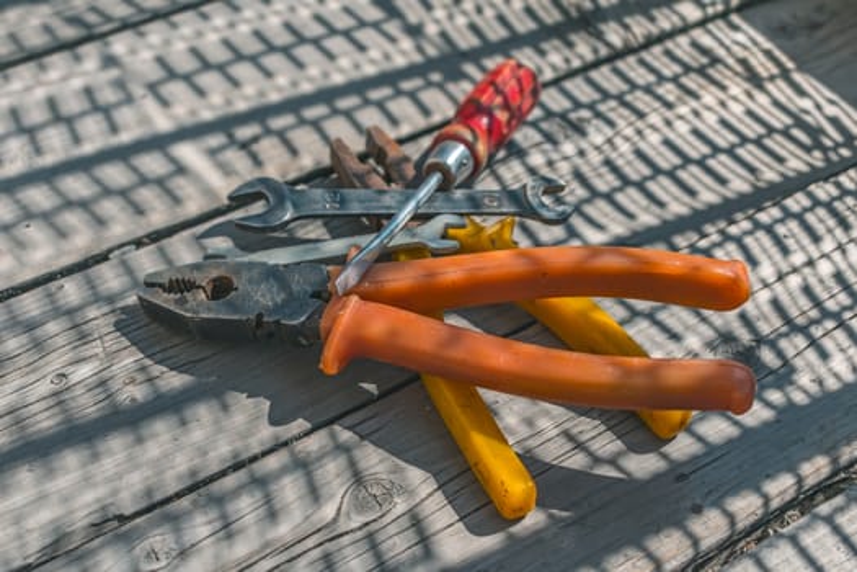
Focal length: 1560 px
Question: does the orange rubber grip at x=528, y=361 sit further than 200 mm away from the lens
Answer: Yes.

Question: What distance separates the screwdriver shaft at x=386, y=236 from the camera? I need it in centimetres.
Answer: I'd estimate 49.0 cm.

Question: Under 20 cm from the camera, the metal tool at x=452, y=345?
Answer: No.

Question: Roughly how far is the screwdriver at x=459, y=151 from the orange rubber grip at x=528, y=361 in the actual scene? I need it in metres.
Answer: Around 0.100 m.

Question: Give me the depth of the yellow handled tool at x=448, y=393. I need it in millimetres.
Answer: That's 472 mm.

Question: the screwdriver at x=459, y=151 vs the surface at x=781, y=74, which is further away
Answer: The surface at x=781, y=74, by depth.

